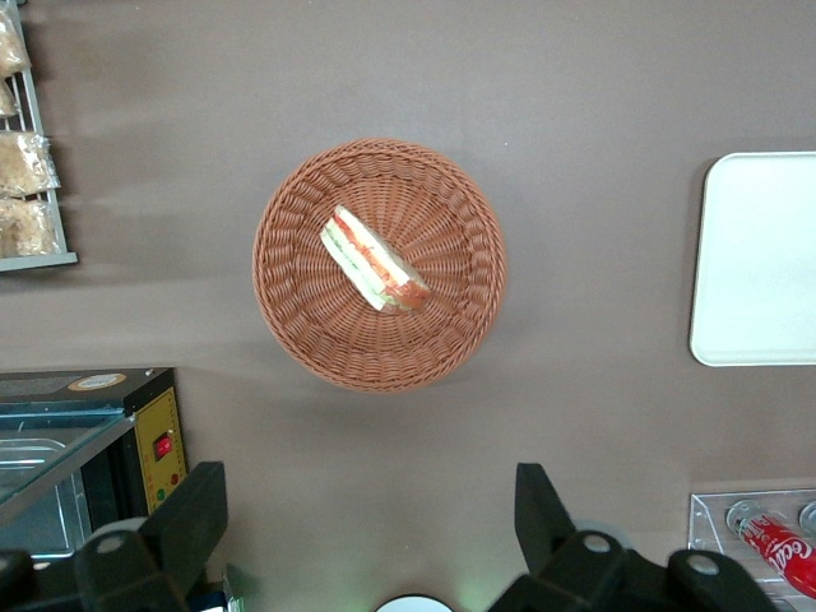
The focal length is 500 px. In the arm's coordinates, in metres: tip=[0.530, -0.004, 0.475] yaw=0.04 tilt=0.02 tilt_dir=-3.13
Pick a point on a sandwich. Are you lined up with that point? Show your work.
Sandwich: pixel (374, 262)
Where the gripper would land: (405, 305)
Offset right in the image: about -0.032 m
Offset up in the image: about 0.045 m
Image right, in the arm's axes = (cos(yaw), sin(yaw)) = (cos(0.04), sin(0.04)) = (0.999, 0.040)
Image up, in the arm's axes = (-sin(yaw), cos(yaw)) = (-0.040, 0.999)
Move = offset right * image right + offset up * image up = -0.032 * (0.999, 0.040) + 0.045 * (-0.040, 0.999) = (-0.034, 0.044) m
New position = tip + move = (0.530, -0.004) + (-0.034, 0.044) = (0.496, 0.040) m
Distance to move = sqrt((-0.034)^2 + 0.044^2) = 0.056 m
Lined up (within 0.02 m)? 0.056 >= 0.02, so no
